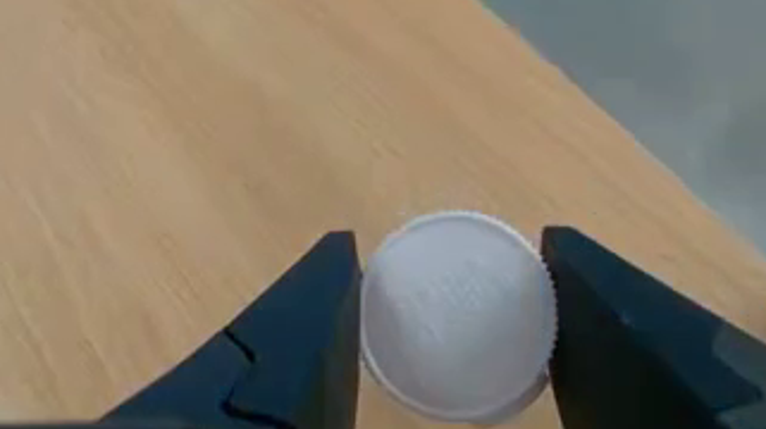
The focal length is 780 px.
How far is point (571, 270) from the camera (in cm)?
9.0
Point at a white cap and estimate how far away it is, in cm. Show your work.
Pixel: (459, 315)
Edge pixels: (458, 213), (458, 420)
Span in the image = 420 - 213 = 207 px
Real span ≈ 2.6 cm
Depth = focal length × real span / span in the image = 780 × 2.6 / 207 = 9.8 cm
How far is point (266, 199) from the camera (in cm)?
17.7
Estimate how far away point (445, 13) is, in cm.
20.1
